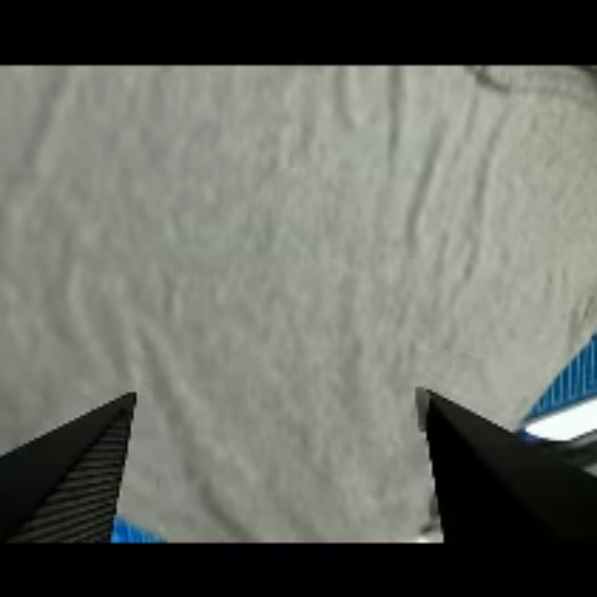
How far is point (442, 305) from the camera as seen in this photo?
16.99 inches

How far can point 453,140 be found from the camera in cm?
40.3

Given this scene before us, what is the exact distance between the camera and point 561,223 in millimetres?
459

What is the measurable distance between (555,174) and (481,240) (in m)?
0.068

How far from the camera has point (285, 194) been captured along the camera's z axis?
1.176 ft

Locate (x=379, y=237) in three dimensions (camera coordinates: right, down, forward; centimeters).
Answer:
(4.7, -3.5, 39.7)

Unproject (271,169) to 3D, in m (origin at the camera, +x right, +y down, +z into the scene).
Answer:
(-0.014, -0.066, 0.350)

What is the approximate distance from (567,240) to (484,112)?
11.5cm

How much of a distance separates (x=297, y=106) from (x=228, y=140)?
0.042 meters

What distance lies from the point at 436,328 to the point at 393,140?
0.398 feet

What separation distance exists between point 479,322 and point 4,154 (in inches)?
11.78

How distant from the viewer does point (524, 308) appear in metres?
0.462

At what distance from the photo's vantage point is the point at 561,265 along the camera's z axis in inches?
18.46

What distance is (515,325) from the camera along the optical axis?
1.516 feet

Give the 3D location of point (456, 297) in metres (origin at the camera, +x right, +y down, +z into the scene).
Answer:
(0.099, -0.001, 0.435)

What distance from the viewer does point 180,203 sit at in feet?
1.084

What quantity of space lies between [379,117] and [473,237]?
102mm

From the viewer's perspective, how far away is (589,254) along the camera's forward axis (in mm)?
479
